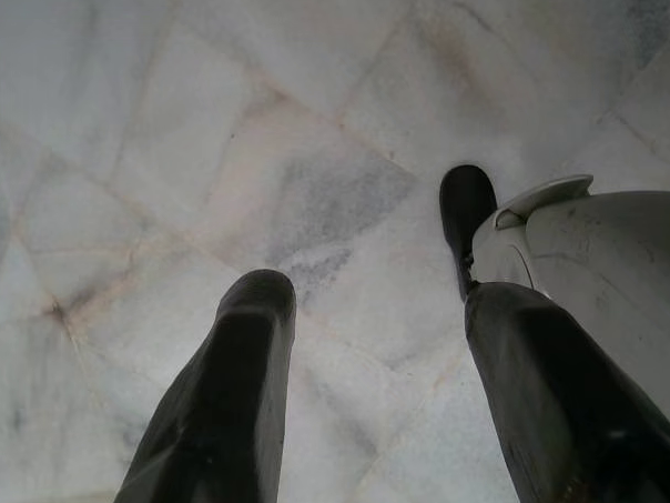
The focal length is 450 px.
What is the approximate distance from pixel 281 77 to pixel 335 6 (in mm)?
115

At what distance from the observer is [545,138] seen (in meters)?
0.577

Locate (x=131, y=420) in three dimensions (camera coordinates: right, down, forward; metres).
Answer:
(-0.335, 0.278, 0.746)

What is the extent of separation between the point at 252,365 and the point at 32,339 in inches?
33.58

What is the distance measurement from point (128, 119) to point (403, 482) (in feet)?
2.218

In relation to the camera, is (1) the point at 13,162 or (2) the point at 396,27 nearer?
(2) the point at 396,27

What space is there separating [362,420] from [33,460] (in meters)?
0.591

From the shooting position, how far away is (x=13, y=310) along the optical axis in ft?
2.455

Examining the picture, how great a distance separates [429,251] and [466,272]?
0.061 metres

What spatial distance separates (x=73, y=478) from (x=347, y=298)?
0.590 m

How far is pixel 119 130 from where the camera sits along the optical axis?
0.663 meters

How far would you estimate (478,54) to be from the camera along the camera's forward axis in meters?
0.572

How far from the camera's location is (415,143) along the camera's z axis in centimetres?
60.0

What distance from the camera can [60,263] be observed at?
71.8cm

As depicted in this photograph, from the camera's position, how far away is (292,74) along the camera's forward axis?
60.9cm

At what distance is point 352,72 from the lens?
597 mm

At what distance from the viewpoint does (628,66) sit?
1.801ft

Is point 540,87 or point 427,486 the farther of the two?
point 427,486

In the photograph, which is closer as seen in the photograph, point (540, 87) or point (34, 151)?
point (540, 87)

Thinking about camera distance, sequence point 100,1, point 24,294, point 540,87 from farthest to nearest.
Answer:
point 24,294
point 100,1
point 540,87

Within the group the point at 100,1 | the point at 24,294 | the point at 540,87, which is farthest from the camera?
the point at 24,294

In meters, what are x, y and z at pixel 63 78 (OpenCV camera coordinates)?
(-0.400, -0.256, 0.665)

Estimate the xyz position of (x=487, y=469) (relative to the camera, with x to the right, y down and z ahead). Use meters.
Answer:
(0.223, 0.318, 0.657)
